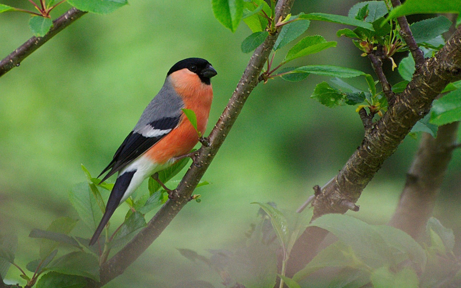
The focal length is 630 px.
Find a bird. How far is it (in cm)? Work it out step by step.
Location: (161, 132)
Edge pixels: (89, 243), (209, 63)
Apparent span = √((209 − 89)² + (243 − 63)²) = 216 px
Physical span ≈ 15.5 cm
Depth = focal length × physical span ÷ apparent span = 630 × 15.5 ÷ 216 = 45.2 cm
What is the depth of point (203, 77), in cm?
49.6
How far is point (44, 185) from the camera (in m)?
0.603
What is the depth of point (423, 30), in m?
0.309
